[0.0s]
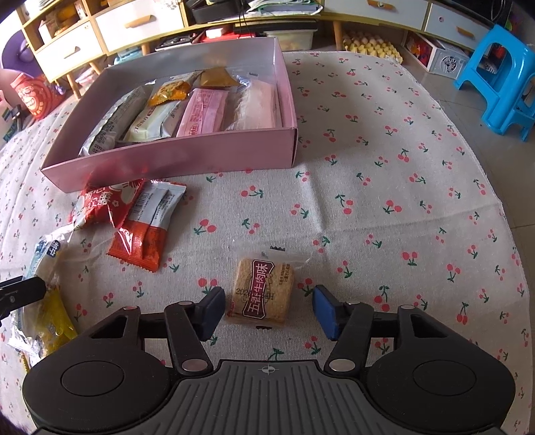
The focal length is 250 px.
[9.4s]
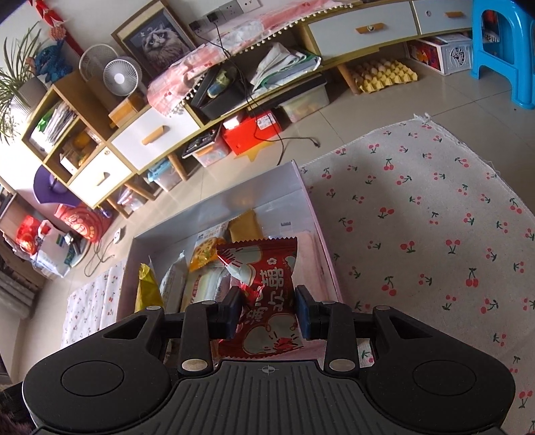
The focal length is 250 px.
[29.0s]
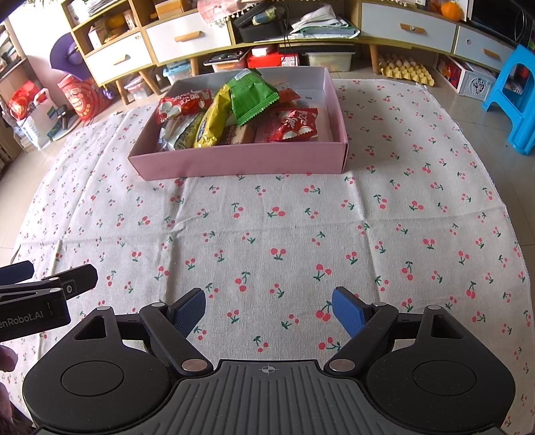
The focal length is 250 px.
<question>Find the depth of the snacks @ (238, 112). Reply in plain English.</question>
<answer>The snacks @ (238, 112) is at a depth of 26.3 cm.</answer>
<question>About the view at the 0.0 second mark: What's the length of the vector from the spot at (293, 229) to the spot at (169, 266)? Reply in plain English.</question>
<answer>The spot at (293, 229) and the spot at (169, 266) sit about 9.5 cm from each other.</answer>
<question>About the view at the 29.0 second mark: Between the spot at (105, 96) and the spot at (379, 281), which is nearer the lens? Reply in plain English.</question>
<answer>Of the spot at (105, 96) and the spot at (379, 281), the one nearer the lens is the spot at (379, 281).</answer>
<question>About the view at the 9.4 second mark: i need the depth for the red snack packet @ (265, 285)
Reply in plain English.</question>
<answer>The depth of the red snack packet @ (265, 285) is 12.3 cm.</answer>
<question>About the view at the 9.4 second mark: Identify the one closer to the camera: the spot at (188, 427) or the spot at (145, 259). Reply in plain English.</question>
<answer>Between the spot at (145, 259) and the spot at (188, 427), the nearer to the camera turns out to be the spot at (188, 427).</answer>
